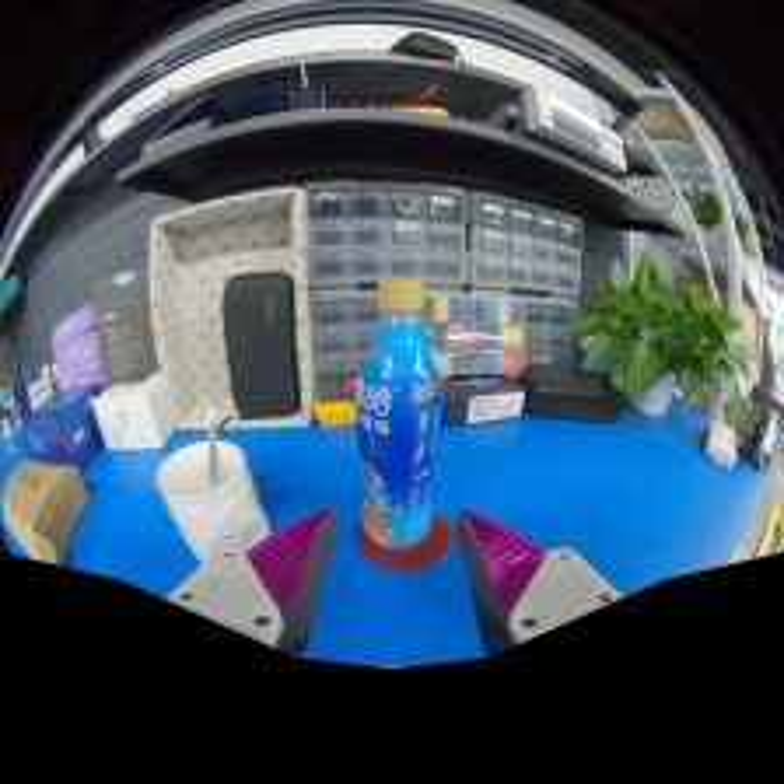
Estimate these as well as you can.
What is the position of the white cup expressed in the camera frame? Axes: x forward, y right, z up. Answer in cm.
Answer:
(18.9, -12.3, -9.4)
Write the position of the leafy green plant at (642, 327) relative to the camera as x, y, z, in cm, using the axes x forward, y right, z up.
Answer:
(37.6, 41.8, 10.6)
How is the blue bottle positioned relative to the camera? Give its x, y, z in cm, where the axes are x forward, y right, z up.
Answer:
(18.3, 0.2, 0.2)
